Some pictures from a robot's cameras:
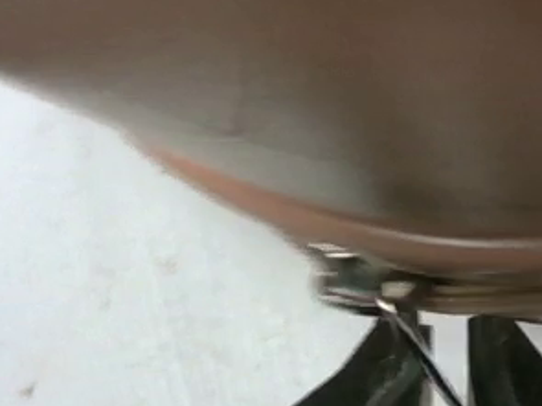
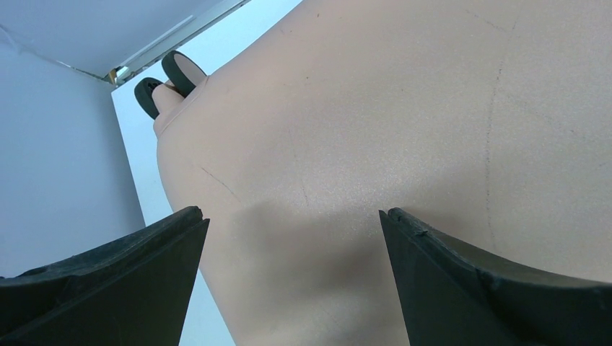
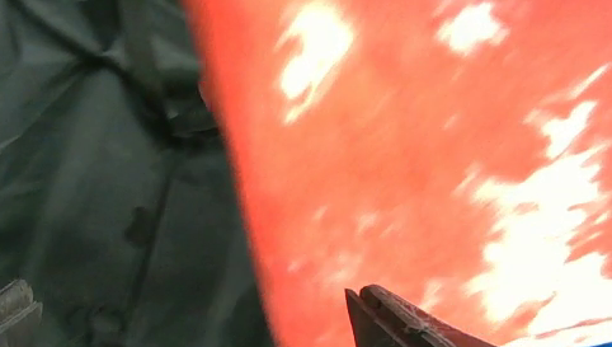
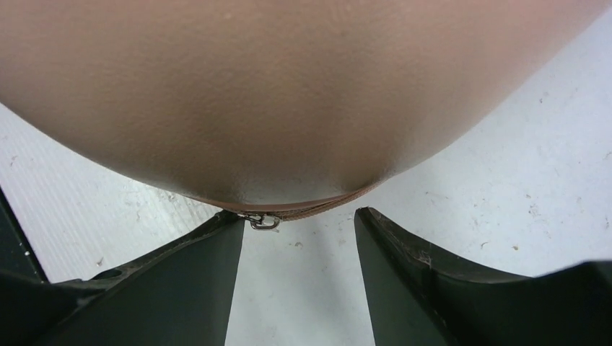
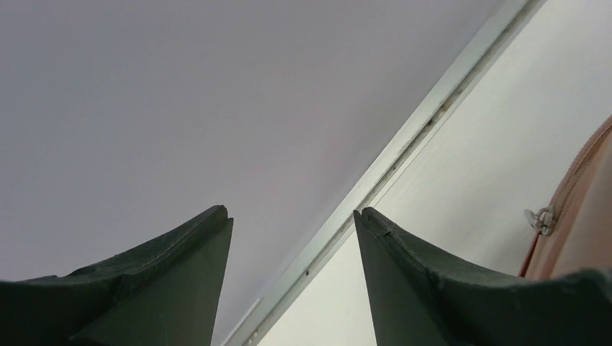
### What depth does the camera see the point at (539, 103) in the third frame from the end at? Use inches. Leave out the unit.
7.1

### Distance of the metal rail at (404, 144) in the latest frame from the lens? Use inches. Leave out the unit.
13.3

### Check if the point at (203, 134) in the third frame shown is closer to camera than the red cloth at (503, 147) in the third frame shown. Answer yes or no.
No

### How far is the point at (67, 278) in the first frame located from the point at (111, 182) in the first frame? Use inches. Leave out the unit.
1.5

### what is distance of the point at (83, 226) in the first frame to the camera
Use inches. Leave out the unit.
12.1

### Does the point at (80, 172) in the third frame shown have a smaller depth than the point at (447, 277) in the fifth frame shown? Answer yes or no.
No

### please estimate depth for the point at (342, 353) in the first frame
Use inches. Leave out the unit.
9.2

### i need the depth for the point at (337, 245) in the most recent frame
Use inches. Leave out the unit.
14.9

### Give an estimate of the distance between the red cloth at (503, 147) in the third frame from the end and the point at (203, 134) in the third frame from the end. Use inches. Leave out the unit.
12.2

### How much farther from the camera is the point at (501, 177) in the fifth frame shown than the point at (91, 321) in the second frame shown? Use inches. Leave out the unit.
7.6

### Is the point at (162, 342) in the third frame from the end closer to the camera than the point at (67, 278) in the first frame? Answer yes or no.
No

